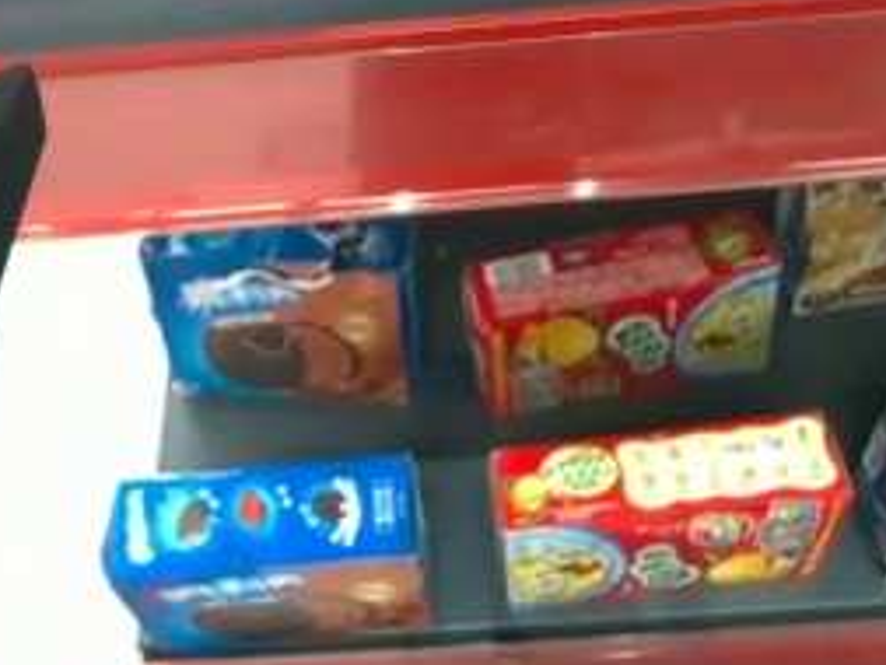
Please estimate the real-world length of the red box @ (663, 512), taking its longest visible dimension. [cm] About 15 cm, I think.
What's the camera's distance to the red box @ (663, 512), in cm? Looks like 51 cm.
